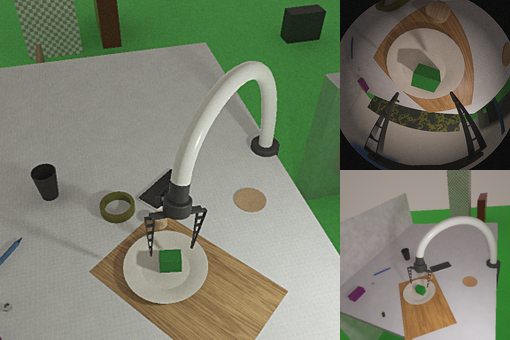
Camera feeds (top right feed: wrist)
How far the fingers are from the plate @ (428,54) in cm? Digits only.
8.3
Fingertips: closer than 1.4 cm to the block @ (426,78)?
no
